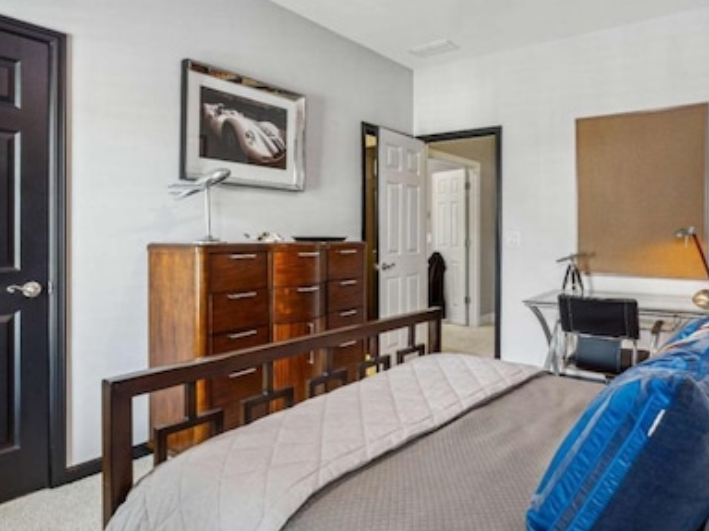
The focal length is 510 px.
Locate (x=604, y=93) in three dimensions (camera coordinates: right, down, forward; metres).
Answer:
(1.83, -1.27, 3.48)

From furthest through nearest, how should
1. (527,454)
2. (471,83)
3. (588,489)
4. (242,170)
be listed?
(471,83) → (242,170) → (527,454) → (588,489)

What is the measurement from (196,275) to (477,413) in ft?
5.47

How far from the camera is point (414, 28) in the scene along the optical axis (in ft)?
12.0

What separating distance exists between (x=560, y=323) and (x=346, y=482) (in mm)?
2171

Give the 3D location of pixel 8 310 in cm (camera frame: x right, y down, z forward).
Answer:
(-148, 19, 252)

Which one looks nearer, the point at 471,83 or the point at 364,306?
the point at 364,306

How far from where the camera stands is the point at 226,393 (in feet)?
9.00

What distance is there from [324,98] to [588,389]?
116 inches

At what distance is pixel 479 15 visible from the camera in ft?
11.0

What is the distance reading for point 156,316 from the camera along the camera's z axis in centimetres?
288

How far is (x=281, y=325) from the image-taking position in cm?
302

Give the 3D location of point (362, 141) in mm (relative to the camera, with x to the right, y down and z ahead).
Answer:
(92, -1022, 4193)

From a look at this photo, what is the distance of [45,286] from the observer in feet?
8.54

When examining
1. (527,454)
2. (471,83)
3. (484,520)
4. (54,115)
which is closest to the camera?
(484,520)

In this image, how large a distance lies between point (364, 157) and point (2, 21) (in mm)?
2397

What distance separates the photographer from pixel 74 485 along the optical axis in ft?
8.83

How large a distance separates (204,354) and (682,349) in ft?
7.21

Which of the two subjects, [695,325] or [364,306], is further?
[364,306]

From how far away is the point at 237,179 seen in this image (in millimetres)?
3269

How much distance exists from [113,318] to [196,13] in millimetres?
1749

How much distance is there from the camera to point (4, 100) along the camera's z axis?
246 cm

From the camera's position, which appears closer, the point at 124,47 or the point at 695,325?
the point at 695,325
